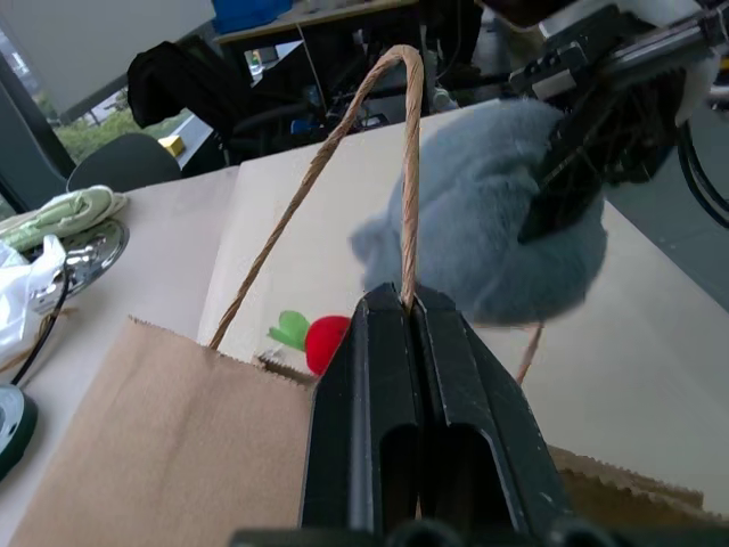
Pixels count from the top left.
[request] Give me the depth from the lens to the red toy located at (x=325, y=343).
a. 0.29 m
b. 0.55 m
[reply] a
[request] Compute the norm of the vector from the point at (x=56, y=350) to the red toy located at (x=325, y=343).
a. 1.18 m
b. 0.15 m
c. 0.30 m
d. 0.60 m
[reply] c
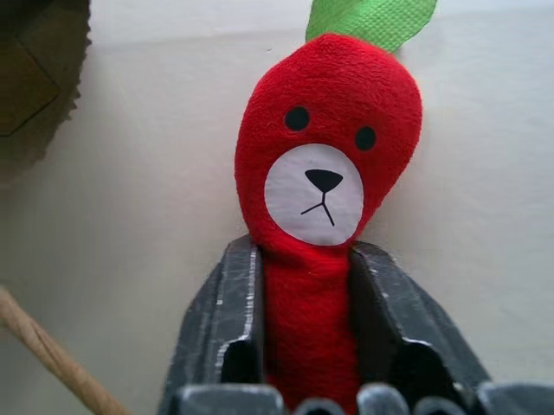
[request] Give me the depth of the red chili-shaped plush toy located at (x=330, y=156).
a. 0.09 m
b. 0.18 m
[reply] a
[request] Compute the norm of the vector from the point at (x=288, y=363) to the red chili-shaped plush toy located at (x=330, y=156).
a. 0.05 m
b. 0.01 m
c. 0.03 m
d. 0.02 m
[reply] a
